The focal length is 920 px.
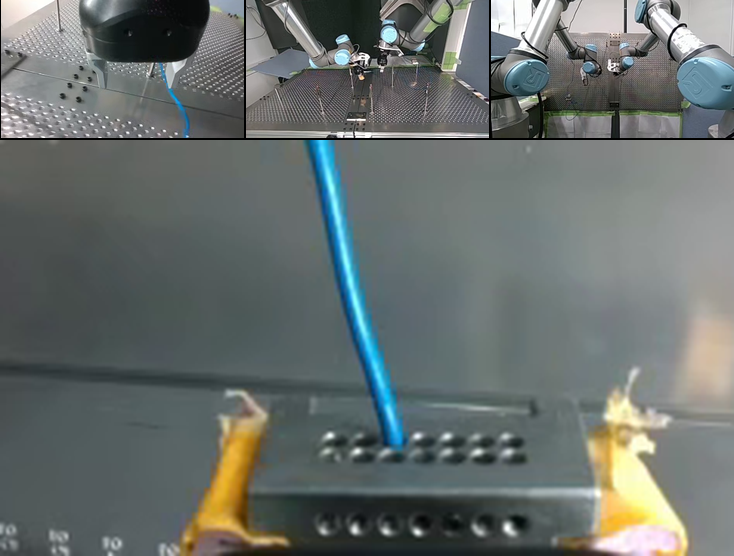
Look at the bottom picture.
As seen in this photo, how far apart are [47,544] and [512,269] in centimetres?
17.6

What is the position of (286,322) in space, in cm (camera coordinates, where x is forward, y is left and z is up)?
(26.0, 2.2, 0.7)

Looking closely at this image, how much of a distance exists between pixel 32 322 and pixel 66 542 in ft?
0.231

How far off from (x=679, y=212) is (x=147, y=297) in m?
0.150

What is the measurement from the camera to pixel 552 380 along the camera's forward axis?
23.5 cm

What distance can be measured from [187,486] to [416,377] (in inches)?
3.21

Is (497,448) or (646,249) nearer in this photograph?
(497,448)

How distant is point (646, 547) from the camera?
116 mm

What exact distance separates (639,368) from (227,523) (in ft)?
0.467

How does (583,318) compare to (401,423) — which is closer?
(401,423)

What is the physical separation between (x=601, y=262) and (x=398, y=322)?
0.056m

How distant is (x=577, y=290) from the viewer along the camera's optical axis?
0.229 m

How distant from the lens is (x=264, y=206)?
256 millimetres

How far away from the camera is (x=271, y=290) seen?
260mm

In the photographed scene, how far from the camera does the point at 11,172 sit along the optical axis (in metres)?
0.284

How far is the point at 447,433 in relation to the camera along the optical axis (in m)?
0.122

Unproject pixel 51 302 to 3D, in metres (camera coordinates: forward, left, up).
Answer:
(0.287, 0.095, 0.013)

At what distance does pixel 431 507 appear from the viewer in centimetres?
11.0

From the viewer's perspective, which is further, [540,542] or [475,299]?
[475,299]

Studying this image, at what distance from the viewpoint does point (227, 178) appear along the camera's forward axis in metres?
0.259

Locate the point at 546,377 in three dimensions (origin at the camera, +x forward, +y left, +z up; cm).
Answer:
(23.6, -4.6, -0.8)

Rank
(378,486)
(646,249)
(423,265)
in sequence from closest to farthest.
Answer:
(378,486) < (646,249) < (423,265)

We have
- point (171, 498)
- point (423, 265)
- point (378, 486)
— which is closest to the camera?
point (378, 486)
